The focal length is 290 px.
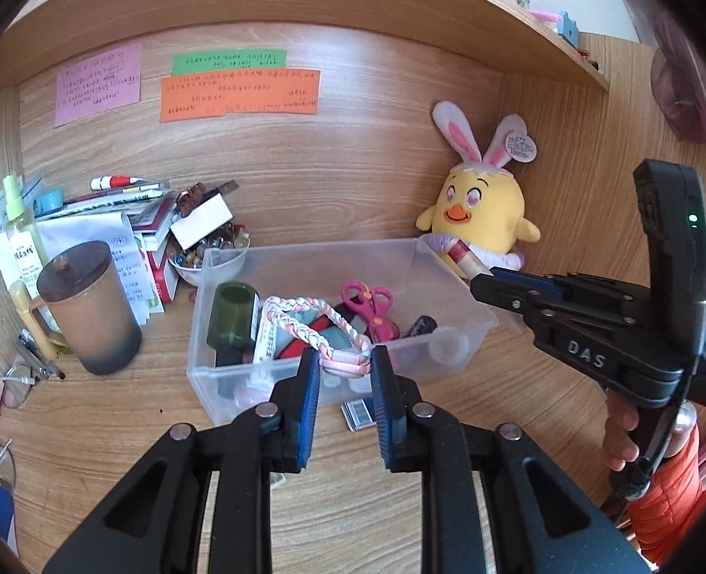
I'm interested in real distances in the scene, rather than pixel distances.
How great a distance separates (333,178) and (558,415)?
1.397 ft

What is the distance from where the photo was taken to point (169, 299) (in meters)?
0.293

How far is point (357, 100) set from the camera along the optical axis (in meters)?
0.337

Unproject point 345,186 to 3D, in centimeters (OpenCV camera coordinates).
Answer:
(-1.1, -15.0, 40.9)

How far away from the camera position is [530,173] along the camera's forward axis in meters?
0.369

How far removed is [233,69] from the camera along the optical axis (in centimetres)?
25.4

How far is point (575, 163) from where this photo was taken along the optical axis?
287 millimetres

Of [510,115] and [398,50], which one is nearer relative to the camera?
[398,50]

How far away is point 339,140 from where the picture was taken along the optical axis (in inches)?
14.38

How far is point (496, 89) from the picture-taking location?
371mm

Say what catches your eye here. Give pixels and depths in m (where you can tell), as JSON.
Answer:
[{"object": "clear plastic bin", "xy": [207, 379]}, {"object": "wooden worktop", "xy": [113, 425]}, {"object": "blue barcoded card", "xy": [359, 412], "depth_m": 0.227}]

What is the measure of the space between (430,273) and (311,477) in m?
0.257

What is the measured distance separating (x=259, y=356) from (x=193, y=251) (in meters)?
0.179

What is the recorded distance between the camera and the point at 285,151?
349mm

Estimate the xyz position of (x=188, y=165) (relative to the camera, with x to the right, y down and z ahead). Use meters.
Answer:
(-0.216, -0.160, 0.309)

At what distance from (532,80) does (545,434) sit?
49.8cm

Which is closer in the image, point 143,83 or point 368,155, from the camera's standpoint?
point 143,83

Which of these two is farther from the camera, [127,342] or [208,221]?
[208,221]
